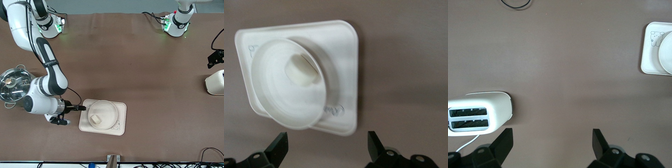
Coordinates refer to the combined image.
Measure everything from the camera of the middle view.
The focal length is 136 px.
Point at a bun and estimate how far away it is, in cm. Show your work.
Position in the image: (302, 71)
Edges: (289, 60), (311, 83)
Size in the image = √((311 - 289)² + (83 - 60)²) = 32 px
Physical size ≈ 6.8 cm
Depth = focal length × physical size / size in the image = 136 × 6.8 / 32 = 28.9 cm
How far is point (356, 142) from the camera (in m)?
0.296
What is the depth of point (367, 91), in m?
0.250
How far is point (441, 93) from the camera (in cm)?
20.5
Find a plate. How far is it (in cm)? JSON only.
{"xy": [284, 98], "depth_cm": 33.7}
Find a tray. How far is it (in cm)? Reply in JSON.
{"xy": [343, 70], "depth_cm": 25.4}
